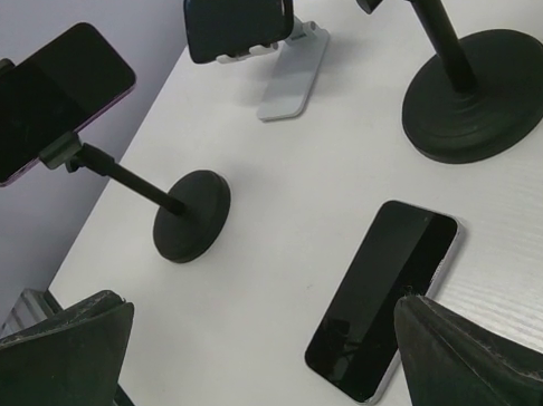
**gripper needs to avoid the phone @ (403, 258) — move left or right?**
Left

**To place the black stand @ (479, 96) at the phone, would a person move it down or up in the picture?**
Down

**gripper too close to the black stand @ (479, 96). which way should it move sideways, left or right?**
Left

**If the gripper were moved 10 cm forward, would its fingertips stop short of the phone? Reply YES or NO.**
YES

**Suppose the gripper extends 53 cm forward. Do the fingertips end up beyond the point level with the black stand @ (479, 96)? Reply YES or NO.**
YES

